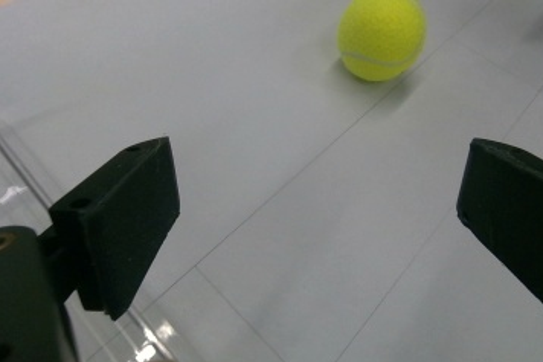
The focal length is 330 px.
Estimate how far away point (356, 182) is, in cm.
22.6
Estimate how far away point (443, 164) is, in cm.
24.1
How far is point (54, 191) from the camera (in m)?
0.202
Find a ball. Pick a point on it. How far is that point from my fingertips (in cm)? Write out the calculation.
Where the fingertips would meet: at (312, 169), depth ≈ 10.8 cm
Ball: at (382, 40), depth ≈ 22.8 cm
Forward = object depth − fingertip depth = 22.8 − 10.8 = 12.0 cm
Right of the fingertips ≈ 5.4 cm
Down from the fingertips ≈ -9.4 cm
Distance = √(forward² + right² + down²) = √(12.0² + 5.4² + (-9.4)²) = 16.2 cm
